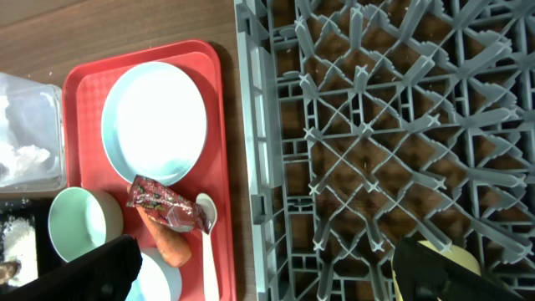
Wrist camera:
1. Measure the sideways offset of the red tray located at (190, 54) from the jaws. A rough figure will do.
11cm to the left
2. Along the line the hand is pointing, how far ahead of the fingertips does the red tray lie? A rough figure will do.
~35cm
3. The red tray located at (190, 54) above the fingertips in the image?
yes
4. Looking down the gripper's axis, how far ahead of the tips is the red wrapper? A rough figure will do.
~22cm
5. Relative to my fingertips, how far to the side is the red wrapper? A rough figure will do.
13cm to the left
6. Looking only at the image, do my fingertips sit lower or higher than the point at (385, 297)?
higher
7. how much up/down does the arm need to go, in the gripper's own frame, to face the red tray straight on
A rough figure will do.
3cm up
